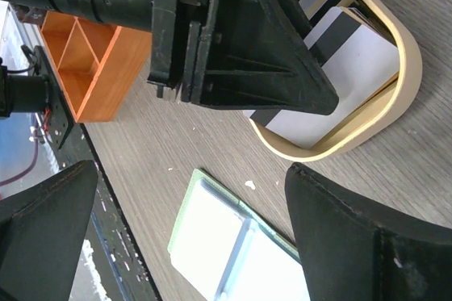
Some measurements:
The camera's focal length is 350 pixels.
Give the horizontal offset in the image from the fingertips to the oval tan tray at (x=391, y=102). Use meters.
right 0.101 meters
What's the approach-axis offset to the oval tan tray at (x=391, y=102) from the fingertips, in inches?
1.5 inches
